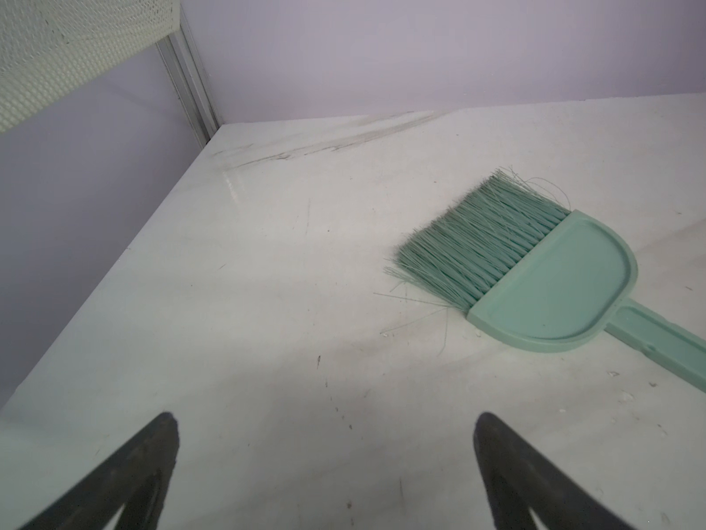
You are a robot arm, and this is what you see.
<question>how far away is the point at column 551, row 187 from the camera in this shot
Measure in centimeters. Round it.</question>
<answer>26 centimeters</answer>
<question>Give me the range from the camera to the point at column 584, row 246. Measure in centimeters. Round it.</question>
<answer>21 centimeters</answer>
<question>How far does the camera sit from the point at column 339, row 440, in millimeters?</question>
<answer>154 millimeters</answer>
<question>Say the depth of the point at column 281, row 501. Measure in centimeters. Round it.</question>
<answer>14 centimeters</answer>
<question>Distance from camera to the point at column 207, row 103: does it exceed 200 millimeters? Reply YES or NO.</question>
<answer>YES</answer>
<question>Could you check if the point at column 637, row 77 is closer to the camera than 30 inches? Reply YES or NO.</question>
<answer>YES</answer>
